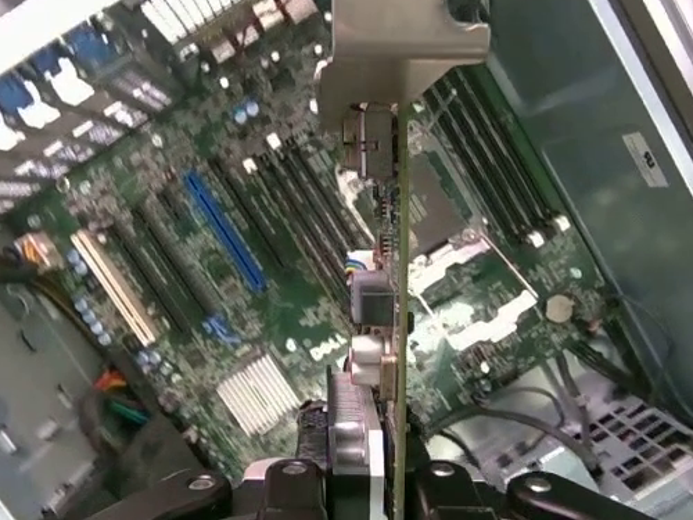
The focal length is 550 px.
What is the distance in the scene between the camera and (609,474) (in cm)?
34.7

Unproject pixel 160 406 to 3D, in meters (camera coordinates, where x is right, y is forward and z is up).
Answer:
(-0.127, 0.367, -0.100)

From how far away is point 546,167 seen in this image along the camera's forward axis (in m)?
0.372

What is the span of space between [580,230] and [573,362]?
10.0 cm

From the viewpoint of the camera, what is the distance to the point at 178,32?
30.6cm

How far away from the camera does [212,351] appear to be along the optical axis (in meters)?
0.375

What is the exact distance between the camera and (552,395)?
40.3 cm

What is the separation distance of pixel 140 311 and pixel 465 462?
258 mm

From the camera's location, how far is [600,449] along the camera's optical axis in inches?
14.69

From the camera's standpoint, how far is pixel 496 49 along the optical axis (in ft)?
1.143

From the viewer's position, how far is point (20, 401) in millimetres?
279

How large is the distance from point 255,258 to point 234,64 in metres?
0.128

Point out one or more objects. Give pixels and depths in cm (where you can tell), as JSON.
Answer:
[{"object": "gpu", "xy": [391, 271]}, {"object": "motherboard", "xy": [236, 271], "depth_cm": 37.1}]

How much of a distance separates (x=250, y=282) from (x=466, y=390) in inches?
6.70

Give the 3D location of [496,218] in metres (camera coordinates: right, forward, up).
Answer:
(0.102, 0.374, 0.028)

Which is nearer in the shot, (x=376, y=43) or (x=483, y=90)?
(x=376, y=43)

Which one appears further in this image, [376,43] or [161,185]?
[161,185]
